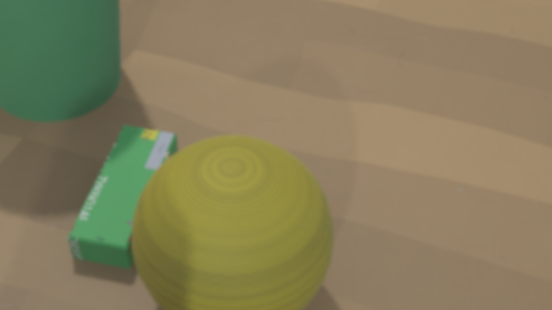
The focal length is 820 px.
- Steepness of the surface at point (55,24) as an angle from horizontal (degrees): 86 deg
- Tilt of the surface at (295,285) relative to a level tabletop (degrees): 77 deg
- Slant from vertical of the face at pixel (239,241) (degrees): 50 deg
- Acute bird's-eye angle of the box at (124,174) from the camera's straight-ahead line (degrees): 11 deg
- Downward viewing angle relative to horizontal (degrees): 45 deg
